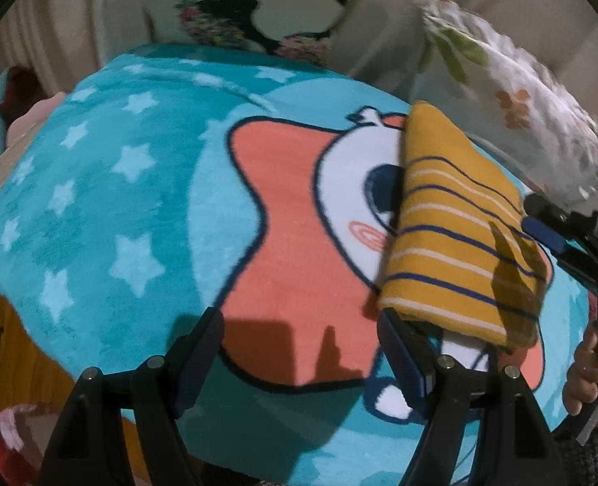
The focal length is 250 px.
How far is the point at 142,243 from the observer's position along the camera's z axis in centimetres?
18.9

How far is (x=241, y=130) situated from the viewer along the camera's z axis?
0.253 m

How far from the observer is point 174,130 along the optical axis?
9.46 inches

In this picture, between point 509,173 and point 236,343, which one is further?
point 509,173

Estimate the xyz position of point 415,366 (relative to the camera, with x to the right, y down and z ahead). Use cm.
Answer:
(3.9, 4.2, 7.1)

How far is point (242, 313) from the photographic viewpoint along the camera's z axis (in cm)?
18.2

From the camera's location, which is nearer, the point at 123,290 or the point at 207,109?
the point at 123,290

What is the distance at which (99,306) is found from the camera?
16.0 centimetres

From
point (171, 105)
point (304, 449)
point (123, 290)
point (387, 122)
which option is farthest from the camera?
point (387, 122)

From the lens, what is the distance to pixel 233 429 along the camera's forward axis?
144mm

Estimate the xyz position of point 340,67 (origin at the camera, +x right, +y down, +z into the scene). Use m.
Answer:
(0.075, -0.321, 0.371)

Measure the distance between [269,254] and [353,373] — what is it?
119 mm

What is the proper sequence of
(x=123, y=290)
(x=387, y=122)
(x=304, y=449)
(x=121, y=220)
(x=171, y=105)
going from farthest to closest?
1. (x=387, y=122)
2. (x=171, y=105)
3. (x=121, y=220)
4. (x=123, y=290)
5. (x=304, y=449)

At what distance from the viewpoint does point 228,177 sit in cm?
22.6

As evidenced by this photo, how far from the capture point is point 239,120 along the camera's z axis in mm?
258

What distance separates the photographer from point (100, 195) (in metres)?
0.197

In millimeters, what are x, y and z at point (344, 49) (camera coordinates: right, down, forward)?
(79, -335, 334)

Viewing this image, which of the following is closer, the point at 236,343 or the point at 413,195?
the point at 236,343

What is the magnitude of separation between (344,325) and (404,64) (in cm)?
40.7

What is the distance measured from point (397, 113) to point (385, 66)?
4.60 inches

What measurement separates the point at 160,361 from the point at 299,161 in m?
0.220

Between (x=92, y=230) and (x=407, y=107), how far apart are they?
0.452 meters

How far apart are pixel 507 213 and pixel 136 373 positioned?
31.1cm
